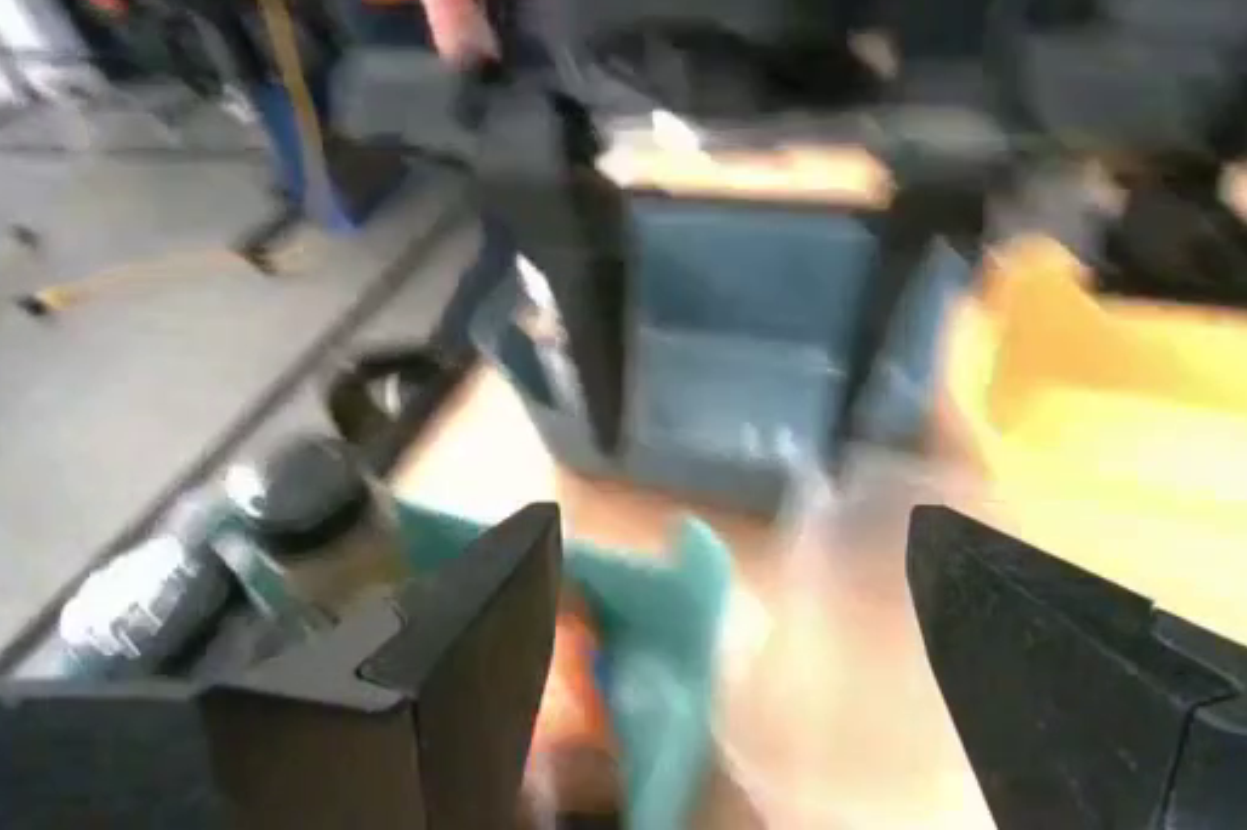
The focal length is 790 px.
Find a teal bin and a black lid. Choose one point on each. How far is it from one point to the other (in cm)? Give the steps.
Teal bin: pixel (658, 598), depth ≈ 29.2 cm
Black lid: pixel (297, 491), depth ≈ 26.7 cm
Gap across the image ≈ 13.1 cm
Depth gap = 29.2 - 26.7 = 2.5 cm
Straight-line distance = √(gap across the image² + depth gap²) = √(13.1² + 2.5²) = 13.3 cm
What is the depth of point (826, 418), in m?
0.409
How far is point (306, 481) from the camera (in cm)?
27.0
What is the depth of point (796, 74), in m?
0.168
